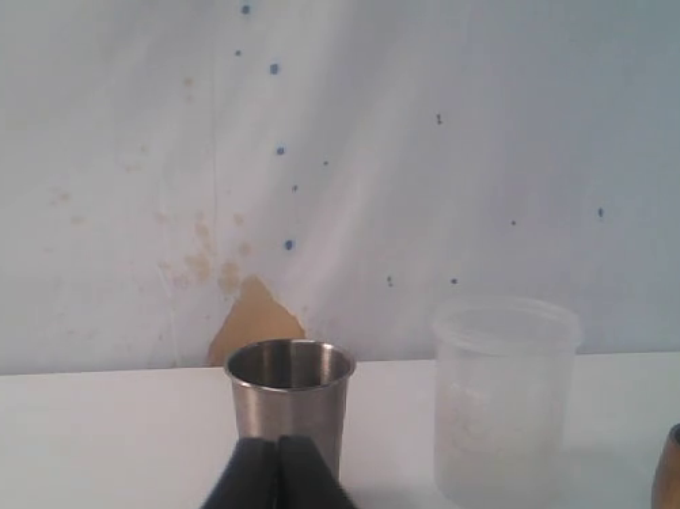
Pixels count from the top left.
How far is it from the fingertips to the steel tumbler at pixel (292, 394) in mm?

283

